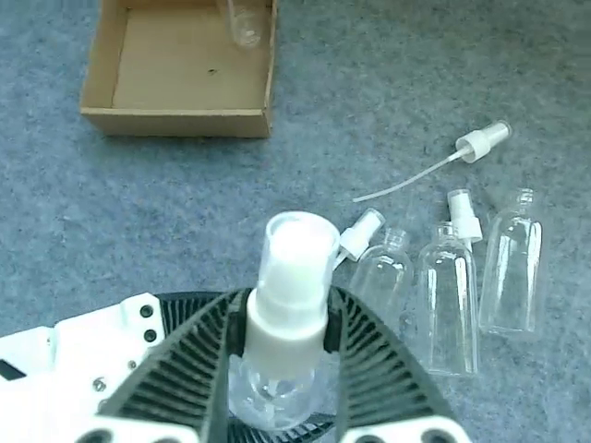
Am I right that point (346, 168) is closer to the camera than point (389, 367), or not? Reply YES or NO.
NO.
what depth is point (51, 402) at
Estimated at 14.2 cm.
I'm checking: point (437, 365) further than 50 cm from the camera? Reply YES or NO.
NO.
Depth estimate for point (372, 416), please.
It's about 8.0 cm away.
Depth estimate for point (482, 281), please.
32.3 cm, roughly.
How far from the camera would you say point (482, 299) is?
I'd estimate 31.9 cm.
